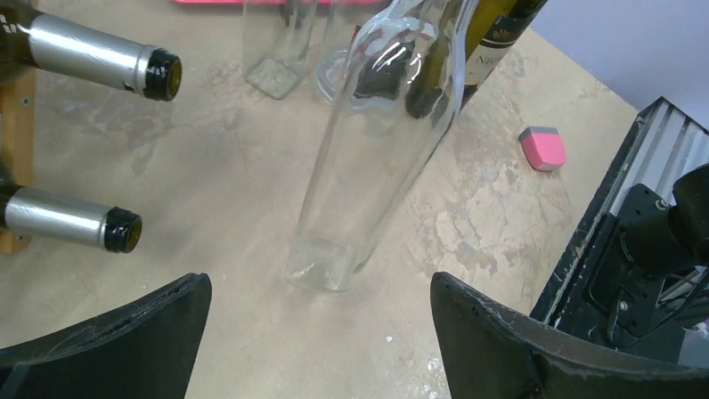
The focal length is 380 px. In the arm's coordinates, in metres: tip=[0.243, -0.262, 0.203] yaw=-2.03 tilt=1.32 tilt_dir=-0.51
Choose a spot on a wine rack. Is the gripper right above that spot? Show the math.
Wine rack: pixel (6, 100)
Where the gripper would land: (280, 353)
Error right in the image ~ -0.198 m
Error up in the image ~ 0.137 m
Image right, in the arm's axes = (cos(yaw), sin(yaw)) = (cos(-2.03), sin(-2.03)) = (-0.443, -0.896)
Image up, in the arm's axes = (-sin(yaw), cos(yaw)) = (0.896, -0.443)
Move = error right * image right + error up * image up = -0.198 * (-0.443, -0.896) + 0.137 * (0.896, -0.443) = (0.210, 0.117) m
Goal = tip + move = (0.243, -0.262) + (0.210, 0.117) = (0.453, -0.145) m
Distance to move = sqrt(0.210**2 + 0.117**2) = 0.240 m
Lined up (within 0.02 m)? 0.240 >= 0.02, so no
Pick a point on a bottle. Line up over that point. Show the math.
Bottle: pixel (12, 37)
Where the gripper would land: (280, 353)
Error right in the image ~ -0.160 m
Error up in the image ~ 0.125 m
Image right, in the arm's axes = (cos(yaw), sin(yaw)) = (cos(-2.03), sin(-2.03)) = (-0.443, -0.896)
Image up, in the arm's axes = (-sin(yaw), cos(yaw)) = (0.896, -0.443)
Move = error right * image right + error up * image up = -0.160 * (-0.443, -0.896) + 0.125 * (0.896, -0.443) = (0.183, 0.088) m
Goal = tip + move = (0.243, -0.262) + (0.183, 0.088) = (0.426, -0.174) m
Distance to move = sqrt(0.183**2 + 0.088**2) = 0.203 m
Lined up before the move (within 0.02 m)? 0.203 >= 0.02, so no
